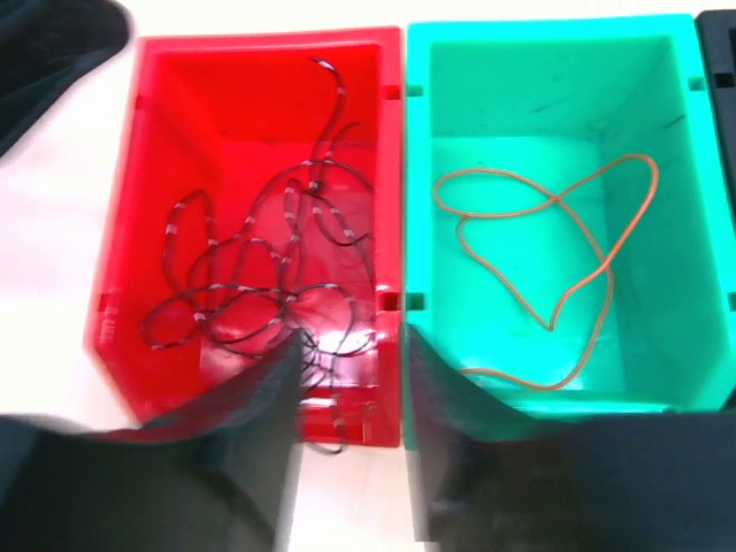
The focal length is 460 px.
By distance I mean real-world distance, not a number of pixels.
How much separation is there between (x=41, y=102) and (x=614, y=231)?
0.247 metres

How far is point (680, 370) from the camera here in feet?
0.604

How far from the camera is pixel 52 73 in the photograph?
0.127m

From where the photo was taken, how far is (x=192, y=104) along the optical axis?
0.228 m

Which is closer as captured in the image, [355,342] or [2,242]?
[355,342]

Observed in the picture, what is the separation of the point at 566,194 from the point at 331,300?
142mm

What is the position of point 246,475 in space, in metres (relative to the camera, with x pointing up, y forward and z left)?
(-0.029, 0.067, 0.018)

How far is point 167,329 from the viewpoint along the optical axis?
0.208m

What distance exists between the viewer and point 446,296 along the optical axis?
0.242m

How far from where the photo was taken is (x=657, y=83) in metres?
0.200

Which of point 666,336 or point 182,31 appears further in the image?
point 182,31

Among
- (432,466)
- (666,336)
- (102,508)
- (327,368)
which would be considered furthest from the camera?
(327,368)

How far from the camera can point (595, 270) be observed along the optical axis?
0.771 feet

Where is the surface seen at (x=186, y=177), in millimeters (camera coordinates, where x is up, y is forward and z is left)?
(50, 225, 91)

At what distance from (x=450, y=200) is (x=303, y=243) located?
8.5cm

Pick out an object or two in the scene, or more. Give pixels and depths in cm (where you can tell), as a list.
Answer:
- green bin (529, 29): 19.1 cm
- black wire (265, 276)

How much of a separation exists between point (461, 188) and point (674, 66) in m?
0.109

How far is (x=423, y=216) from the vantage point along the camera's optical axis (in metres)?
0.172
